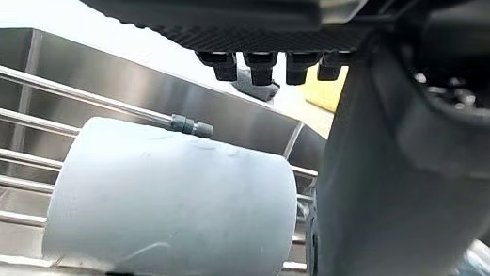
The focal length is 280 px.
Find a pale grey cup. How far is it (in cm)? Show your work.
Position in the image: (174, 202)
Edge pixels: (54, 189), (295, 216)
Apparent size = sqrt((295 - 54)^2 + (216 - 189)^2) = 243 px
Real size ≈ 12.3 cm
Distance from the camera = focal length * real size / apparent size = 280 * 12.3 / 243 = 14.2 cm
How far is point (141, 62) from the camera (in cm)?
36.7
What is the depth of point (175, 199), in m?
0.144
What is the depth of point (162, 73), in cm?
38.0
